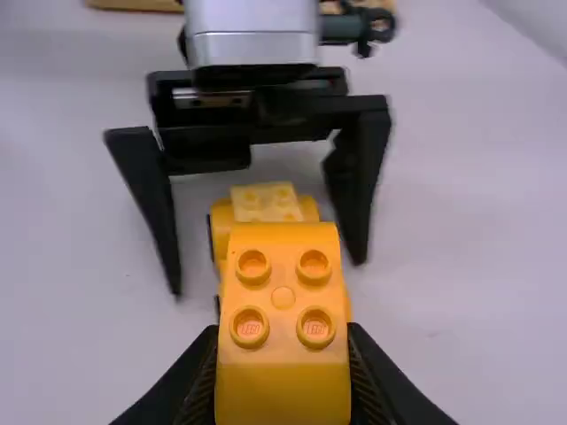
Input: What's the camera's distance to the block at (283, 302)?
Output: 3.7 in
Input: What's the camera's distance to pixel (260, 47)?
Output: 4.3 in
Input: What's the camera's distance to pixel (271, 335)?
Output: 3.5 in
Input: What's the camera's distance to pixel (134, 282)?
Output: 7.2 in
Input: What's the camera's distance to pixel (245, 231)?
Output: 4.2 in
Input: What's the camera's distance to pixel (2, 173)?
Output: 8.7 in
